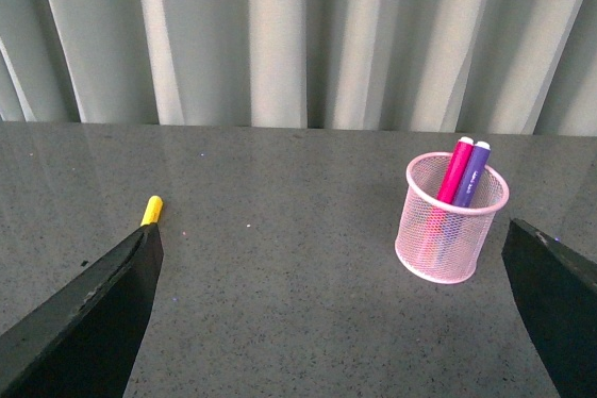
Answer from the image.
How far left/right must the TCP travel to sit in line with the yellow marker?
left: 15.8 cm
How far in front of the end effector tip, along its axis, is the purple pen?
23.1 cm
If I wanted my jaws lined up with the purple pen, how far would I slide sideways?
right: 15.5 cm
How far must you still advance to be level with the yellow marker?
30.4 cm
